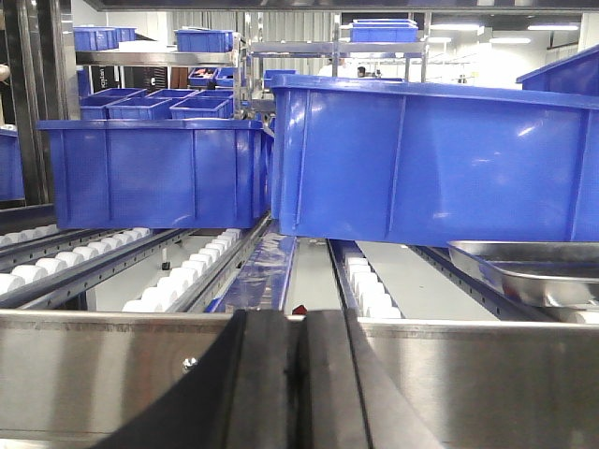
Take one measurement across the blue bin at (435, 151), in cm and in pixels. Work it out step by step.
Actual size ≈ 17.1 cm
Endpoints: (430, 245), (440, 85)
Size in the image = √((440 − 430)² + (245 − 85)²) = 160 px
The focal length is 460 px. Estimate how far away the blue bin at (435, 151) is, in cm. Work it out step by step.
Depth = focal length × actual size ÷ size in the image = 460 × 17.1 ÷ 160 = 49.2 cm
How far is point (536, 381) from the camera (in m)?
0.232
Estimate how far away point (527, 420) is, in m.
0.230
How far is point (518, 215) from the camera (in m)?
0.517
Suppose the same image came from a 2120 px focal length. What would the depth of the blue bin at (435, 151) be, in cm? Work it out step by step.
Depth = focal length × actual size ÷ size in the image = 2120 × 17.1 ÷ 160 = 226.6 cm
